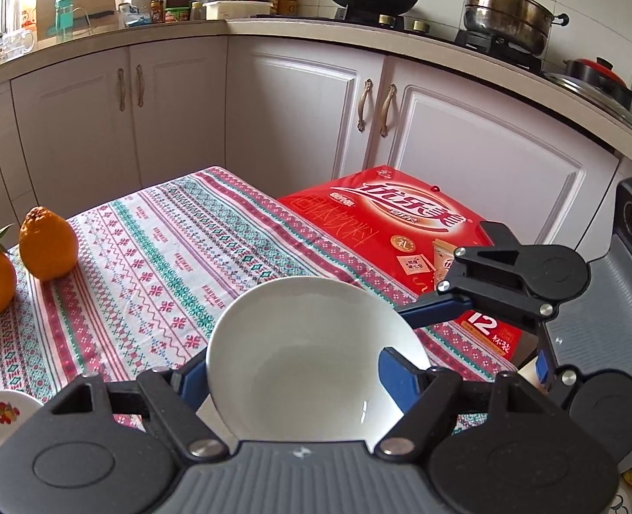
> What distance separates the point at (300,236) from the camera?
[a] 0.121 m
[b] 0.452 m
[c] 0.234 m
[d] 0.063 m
[b] 0.452 m
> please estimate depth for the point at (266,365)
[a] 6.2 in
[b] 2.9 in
[a] 6.2 in
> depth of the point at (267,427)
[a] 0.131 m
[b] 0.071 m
[a] 0.131 m
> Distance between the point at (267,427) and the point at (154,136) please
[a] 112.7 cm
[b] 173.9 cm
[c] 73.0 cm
[a] 112.7 cm
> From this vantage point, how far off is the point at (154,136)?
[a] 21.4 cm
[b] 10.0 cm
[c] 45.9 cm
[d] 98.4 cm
[d] 98.4 cm
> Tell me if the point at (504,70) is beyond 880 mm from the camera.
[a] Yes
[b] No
[b] No
